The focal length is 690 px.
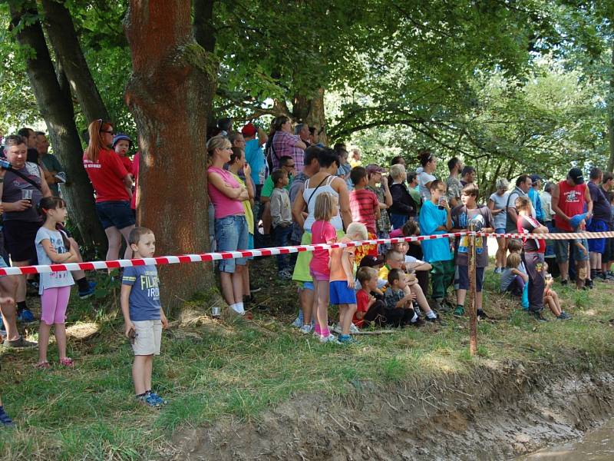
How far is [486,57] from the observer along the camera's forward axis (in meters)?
13.1

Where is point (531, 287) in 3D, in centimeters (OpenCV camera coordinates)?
(336, 86, 1030)

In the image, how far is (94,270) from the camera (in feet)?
34.0

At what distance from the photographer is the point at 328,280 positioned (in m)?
7.74

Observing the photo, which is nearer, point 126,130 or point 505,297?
point 505,297

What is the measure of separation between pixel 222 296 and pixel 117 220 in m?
1.93

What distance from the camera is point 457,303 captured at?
10.2 metres

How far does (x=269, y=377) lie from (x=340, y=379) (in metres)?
0.65

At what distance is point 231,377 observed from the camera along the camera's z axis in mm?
6234

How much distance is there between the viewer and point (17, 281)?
7.63 m

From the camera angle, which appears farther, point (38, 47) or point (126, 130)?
point (126, 130)

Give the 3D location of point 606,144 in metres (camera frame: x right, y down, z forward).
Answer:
(10.58, -3.02, 24.30)

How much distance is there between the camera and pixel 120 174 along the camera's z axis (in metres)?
9.13

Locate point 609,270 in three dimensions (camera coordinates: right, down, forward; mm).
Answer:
(6332, 827, 14398)

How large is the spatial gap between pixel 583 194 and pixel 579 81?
12.0 meters

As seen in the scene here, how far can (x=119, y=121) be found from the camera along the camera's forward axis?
13836mm

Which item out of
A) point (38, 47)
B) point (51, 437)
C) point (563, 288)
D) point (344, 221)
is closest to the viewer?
point (51, 437)

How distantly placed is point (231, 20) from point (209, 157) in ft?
12.7

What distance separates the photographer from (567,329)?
9.41 meters

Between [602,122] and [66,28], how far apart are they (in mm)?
17878

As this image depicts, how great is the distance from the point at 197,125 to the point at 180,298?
77.1 inches

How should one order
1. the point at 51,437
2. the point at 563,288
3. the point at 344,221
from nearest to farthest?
the point at 51,437 < the point at 344,221 < the point at 563,288

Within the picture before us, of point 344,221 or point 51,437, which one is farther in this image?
point 344,221
